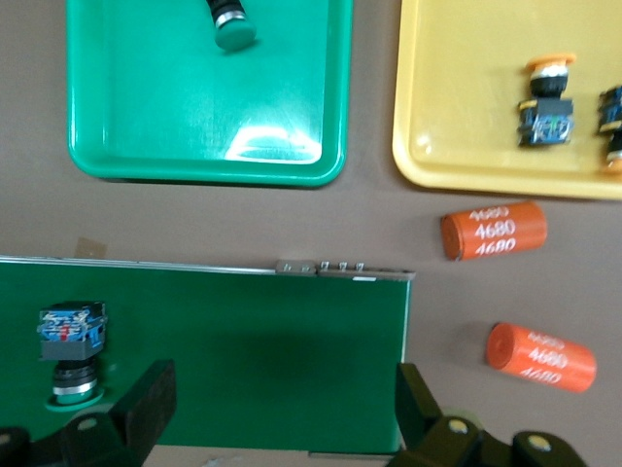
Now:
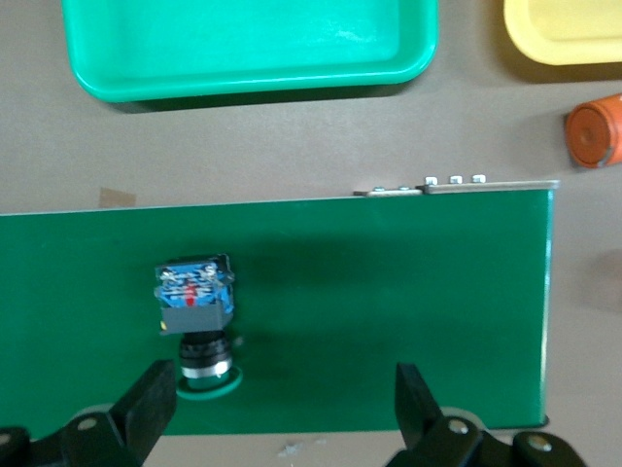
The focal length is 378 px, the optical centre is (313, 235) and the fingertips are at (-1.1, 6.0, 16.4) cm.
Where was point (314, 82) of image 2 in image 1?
[252, 179]
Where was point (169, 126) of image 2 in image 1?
[140, 196]
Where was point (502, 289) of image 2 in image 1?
[369, 351]
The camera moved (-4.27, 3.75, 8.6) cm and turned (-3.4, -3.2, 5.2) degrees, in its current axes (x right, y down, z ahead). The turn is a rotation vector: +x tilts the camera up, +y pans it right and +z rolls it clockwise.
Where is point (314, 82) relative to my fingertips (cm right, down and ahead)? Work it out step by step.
Same point in image 1: (252, 179)
Lens distortion: small
Corrected for the turn = (252, 179) rotated by (3.4, 3.2, -5.2) degrees = (267, 161)
Disparity in y = 161 - 82 = 79 px
Pixels from centre = 161 - 235 = -74 px
Depth = (focal length × move down - pixels from centre × move ahead) / disparity = (378 × 3.75 - (-74) × 8.6) / 79 = (1417.5 - (-636.4)) / 79 = 2053.9 / 79 = 26.0 cm
Right of the camera = (x - centre x) × depth / focal length = (314 - 313) × 26.0 / 378 = 0.1 cm
Down from the camera = (y - centre y) × depth / focal length = (82 - 235) × 26.0 / 378 = -10.5 cm
From the fingertips = (right, down, depth) - fingertips = (0.1, -10.5, 26.0) - (-1.1, 6.0, 16.4) = (1.2, -16.5, 9.6) cm
Between the fingers? no
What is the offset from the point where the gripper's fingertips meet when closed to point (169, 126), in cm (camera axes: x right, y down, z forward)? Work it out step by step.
Same point in image 1: (140, 196)
Lens distortion: small
Corrected for the turn = (140, 196) rotated by (3.4, 3.2, -5.2) degrees = (160, 189)
Disparity in y = 189 - 126 = 63 px
Pixels from centre = 189 - 235 = -46 px
Depth = (focal length × move down - pixels from centre × move ahead) / disparity = (378 × 3.75 - (-46) × 8.6) / 63 = (1417.5 - (-395.6)) / 63 = 1813.1 / 63 = 28.8 cm
Right of the camera = (x - centre x) × depth / focal length = (169 - 313) × 28.8 / 378 = -11.0 cm
Down from the camera = (y - centre y) × depth / focal length = (126 - 235) × 28.8 / 378 = -8.3 cm
From the fingertips = (right, down, depth) - fingertips = (-11.0, -8.3, 28.8) - (-1.1, 6.0, 16.4) = (-9.9, -14.3, 12.4) cm
Between the fingers? no
